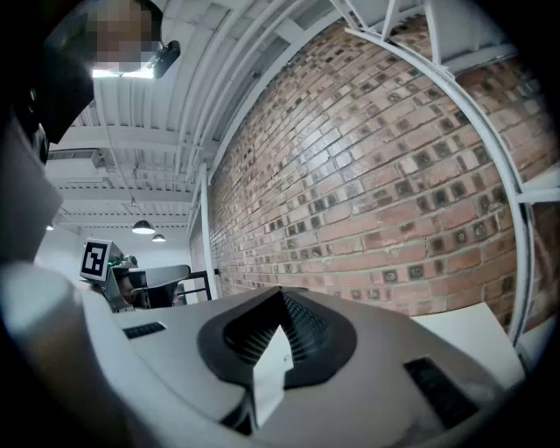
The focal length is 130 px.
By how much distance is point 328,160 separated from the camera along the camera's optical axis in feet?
1.611

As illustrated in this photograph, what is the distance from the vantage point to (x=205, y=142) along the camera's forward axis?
5.025ft

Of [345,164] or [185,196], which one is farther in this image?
[185,196]

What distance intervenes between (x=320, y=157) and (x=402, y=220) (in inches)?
15.26

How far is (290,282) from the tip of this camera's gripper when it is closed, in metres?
0.614

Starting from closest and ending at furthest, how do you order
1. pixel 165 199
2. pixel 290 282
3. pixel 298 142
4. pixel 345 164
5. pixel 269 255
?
pixel 345 164 → pixel 298 142 → pixel 290 282 → pixel 269 255 → pixel 165 199

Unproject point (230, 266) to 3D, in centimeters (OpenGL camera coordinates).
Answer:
(-53.5, -47.9, -132.1)

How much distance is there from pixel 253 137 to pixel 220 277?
5.710 feet

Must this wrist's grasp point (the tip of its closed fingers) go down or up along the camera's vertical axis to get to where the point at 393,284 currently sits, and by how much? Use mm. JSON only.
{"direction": "down", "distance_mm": 145}

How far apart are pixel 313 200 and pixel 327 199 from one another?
68mm

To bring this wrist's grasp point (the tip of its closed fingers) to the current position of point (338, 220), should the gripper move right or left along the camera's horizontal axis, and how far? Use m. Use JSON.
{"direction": "right", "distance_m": 0.221}

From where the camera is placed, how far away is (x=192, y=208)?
10.110ft

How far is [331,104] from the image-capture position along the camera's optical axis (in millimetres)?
453

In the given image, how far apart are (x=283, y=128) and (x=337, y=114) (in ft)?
1.118

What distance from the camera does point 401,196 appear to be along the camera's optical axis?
12.16 inches

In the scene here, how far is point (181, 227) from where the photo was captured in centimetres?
438.2

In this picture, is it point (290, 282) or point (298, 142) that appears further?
point (290, 282)

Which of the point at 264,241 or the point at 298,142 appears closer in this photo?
the point at 298,142

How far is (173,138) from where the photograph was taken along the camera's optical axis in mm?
1496

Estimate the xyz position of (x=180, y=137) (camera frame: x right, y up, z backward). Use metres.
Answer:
(-1.375, 1.153, -1.380)

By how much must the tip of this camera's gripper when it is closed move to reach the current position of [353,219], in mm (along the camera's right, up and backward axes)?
(259, 61, -321)

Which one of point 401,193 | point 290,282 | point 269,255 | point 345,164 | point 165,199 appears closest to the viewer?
point 401,193

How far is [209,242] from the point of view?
1583mm

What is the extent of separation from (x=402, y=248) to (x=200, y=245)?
3313 mm

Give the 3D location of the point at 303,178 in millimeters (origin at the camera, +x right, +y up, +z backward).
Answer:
(104, 198, -591)

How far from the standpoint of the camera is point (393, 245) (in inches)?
12.87

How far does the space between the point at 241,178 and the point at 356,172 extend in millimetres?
917
